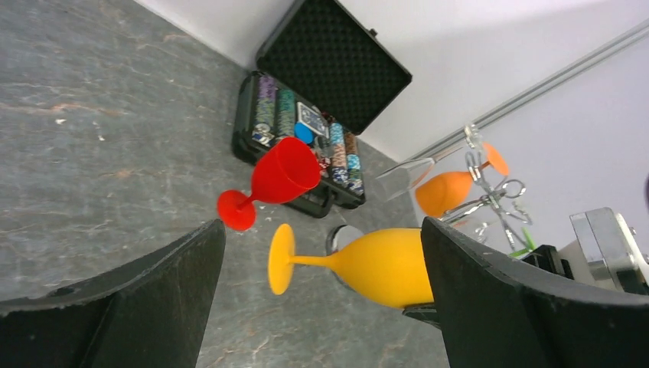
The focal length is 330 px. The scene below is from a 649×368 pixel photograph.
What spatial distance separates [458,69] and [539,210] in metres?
0.429

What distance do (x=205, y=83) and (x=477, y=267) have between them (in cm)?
65.7

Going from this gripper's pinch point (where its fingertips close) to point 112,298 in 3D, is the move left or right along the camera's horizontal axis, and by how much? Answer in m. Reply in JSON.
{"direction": "left", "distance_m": 0.044}

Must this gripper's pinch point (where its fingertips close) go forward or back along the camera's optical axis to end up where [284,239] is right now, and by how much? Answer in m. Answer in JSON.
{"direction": "forward", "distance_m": 0.193}

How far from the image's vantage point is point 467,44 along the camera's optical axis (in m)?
0.819

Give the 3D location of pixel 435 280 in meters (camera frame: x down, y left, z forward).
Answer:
(0.037, -0.042, 0.130)

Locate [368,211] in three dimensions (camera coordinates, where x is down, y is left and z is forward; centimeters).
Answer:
(7.0, -10.1, 86.5)

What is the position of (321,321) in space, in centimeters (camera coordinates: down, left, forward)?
(24.1, 1.4, 58.3)

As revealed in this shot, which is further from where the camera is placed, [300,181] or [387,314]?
[387,314]

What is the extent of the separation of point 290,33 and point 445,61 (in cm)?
41.9

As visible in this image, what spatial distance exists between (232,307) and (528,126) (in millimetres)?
926

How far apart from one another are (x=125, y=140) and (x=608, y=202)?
3.265ft

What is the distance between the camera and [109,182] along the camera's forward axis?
43.1 cm

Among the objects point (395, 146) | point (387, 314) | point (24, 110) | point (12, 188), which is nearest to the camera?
point (12, 188)

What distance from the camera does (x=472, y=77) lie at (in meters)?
0.906

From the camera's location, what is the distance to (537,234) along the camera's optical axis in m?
0.846

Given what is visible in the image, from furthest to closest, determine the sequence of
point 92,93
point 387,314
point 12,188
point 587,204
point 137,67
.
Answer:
point 587,204, point 387,314, point 137,67, point 92,93, point 12,188

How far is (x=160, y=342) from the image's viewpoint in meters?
0.089

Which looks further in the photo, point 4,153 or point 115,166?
point 115,166

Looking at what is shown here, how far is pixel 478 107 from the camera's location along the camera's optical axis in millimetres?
1009

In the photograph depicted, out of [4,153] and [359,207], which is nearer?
[4,153]

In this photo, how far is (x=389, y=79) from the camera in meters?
0.806

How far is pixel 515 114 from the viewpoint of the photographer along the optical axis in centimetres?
98.8

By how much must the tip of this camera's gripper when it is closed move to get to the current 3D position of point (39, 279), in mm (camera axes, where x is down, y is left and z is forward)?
(78, 297, 188)

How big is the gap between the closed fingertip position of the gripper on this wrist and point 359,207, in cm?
69.8

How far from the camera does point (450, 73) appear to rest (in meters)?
0.887

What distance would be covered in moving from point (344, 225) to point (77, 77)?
0.537 m
